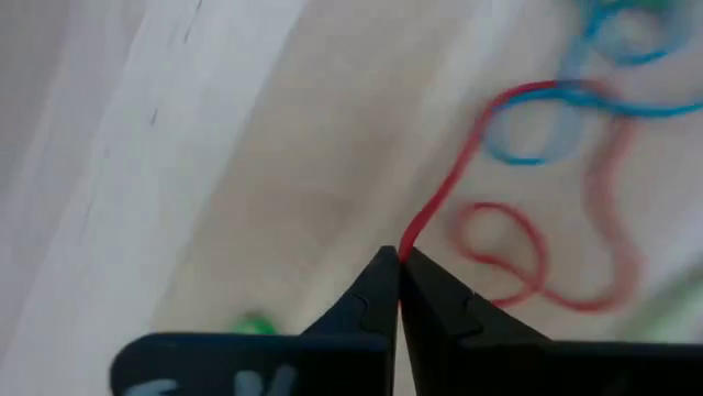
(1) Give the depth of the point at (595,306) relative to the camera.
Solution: 11.6 cm or so.
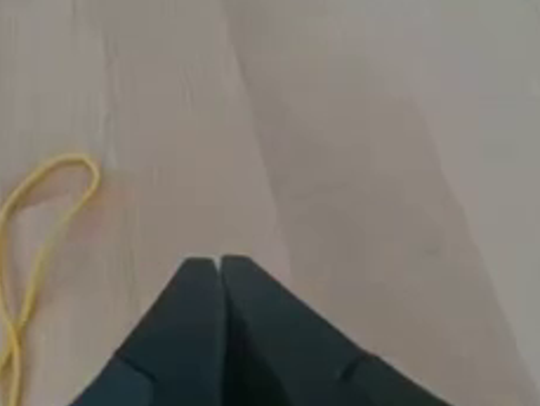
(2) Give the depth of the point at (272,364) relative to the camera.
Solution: 7.6 cm or so.
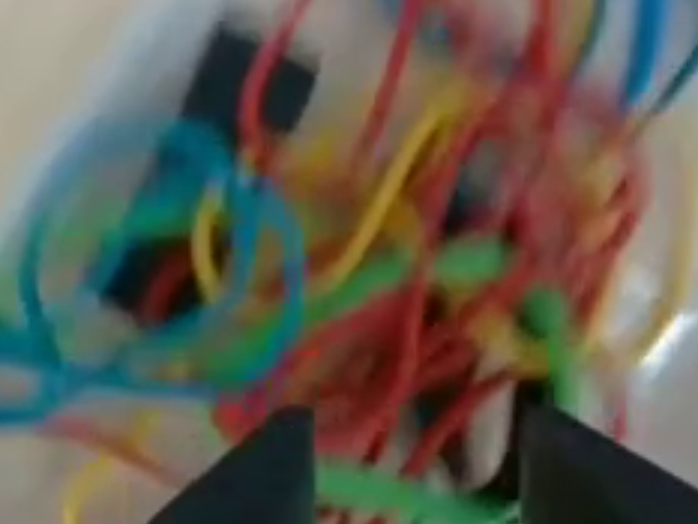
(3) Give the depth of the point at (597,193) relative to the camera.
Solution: 19.0 cm or so.
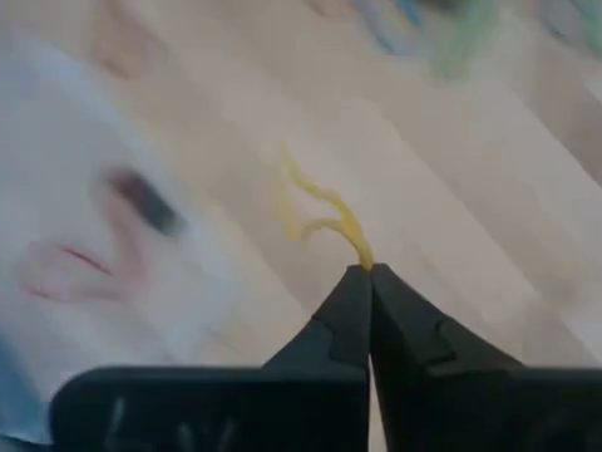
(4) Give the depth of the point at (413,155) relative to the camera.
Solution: 31.2 cm or so.
